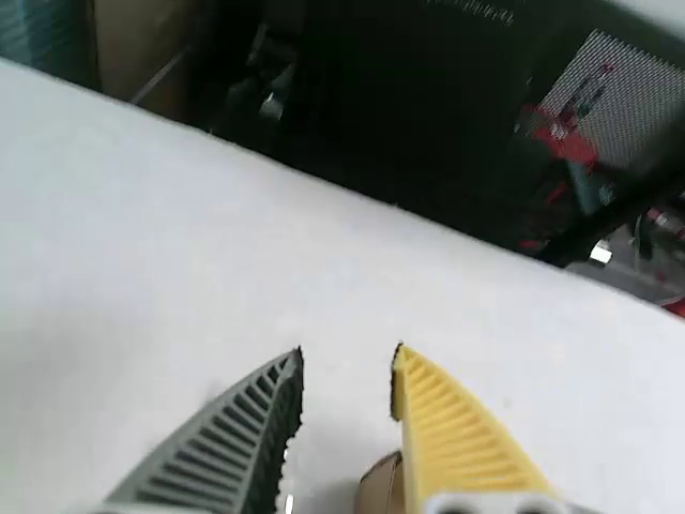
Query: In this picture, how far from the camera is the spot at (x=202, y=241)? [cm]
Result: ~29.2 cm
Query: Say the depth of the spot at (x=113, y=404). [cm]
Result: ~23.0 cm
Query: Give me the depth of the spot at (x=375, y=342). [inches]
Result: ~11.7 in
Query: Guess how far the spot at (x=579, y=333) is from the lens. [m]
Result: ~0.346 m
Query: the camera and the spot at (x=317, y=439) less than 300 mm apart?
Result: yes
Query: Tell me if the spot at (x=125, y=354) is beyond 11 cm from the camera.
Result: yes
